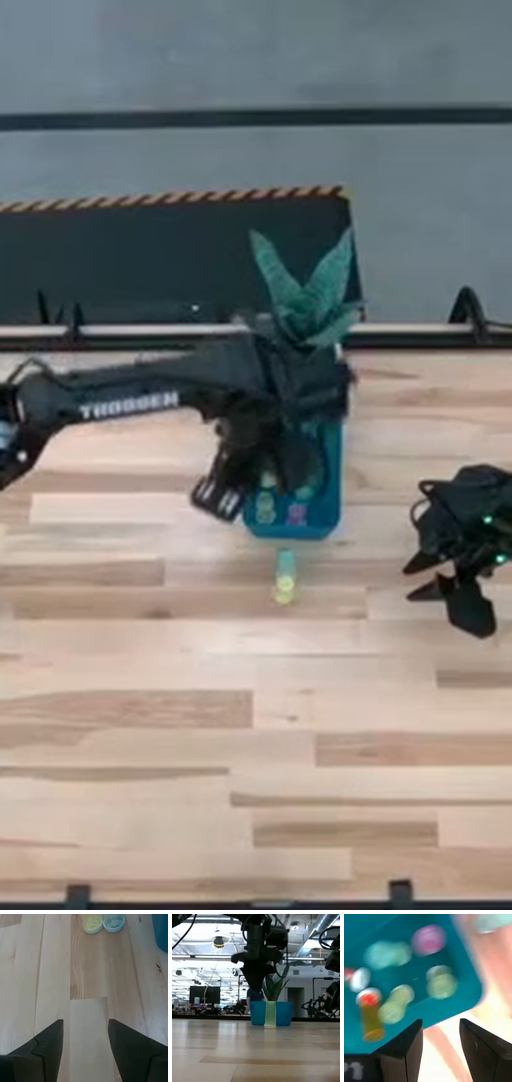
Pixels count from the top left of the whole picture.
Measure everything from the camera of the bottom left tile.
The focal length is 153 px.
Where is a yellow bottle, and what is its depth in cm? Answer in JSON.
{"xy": [92, 922], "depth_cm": 21.5}
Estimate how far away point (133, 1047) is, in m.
0.071
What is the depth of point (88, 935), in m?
0.210
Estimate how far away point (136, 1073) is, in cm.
7.0
